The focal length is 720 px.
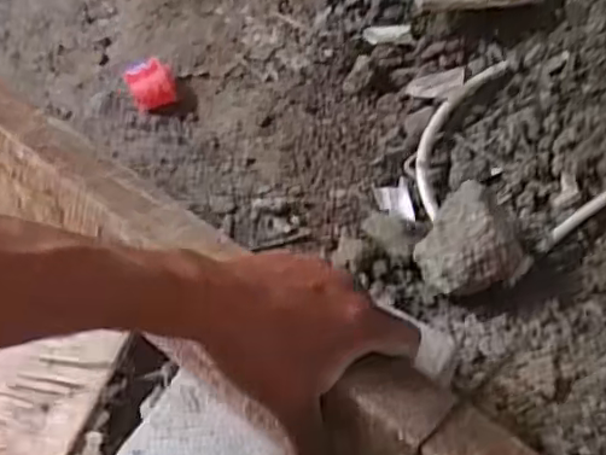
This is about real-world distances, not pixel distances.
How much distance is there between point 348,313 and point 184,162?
1.175ft

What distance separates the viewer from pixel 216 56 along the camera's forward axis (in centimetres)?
77.3

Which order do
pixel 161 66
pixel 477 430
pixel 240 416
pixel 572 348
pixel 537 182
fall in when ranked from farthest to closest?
pixel 161 66, pixel 537 182, pixel 572 348, pixel 240 416, pixel 477 430

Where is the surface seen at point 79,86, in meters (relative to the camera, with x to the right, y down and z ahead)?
(-0.242, -0.152, 0.761)

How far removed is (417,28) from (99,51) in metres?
0.346

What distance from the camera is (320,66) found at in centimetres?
75.7

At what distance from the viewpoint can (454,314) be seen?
0.580m

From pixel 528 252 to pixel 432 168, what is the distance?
12.0 centimetres

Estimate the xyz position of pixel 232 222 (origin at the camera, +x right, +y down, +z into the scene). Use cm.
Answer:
(-6.4, -0.4, 64.5)

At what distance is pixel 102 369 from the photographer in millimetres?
542

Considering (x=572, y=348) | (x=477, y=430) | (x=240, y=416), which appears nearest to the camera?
(x=477, y=430)

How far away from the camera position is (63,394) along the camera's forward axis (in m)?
0.536

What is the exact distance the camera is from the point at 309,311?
14.61 inches

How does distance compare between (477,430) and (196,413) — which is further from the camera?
(196,413)

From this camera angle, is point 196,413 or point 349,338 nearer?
point 349,338

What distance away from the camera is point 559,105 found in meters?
0.671

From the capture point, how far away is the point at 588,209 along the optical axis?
0.611m

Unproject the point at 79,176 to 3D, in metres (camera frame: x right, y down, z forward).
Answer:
(-0.150, -0.034, 0.473)

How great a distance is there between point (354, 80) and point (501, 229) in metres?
0.270

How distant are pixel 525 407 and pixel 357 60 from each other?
393 mm

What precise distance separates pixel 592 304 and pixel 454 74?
0.837 feet

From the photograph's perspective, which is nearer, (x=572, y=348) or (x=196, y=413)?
(x=196, y=413)

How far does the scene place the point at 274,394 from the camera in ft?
1.245
